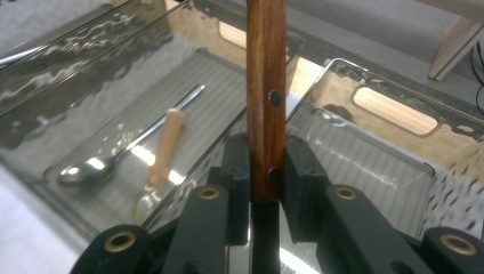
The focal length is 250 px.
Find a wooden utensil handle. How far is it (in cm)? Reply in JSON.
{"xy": [266, 31], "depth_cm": 8.6}
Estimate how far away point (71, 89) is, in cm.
22.9
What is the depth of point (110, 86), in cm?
26.4
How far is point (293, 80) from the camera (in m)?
0.34
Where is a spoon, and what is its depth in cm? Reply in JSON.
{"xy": [91, 171], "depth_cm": 23.2}
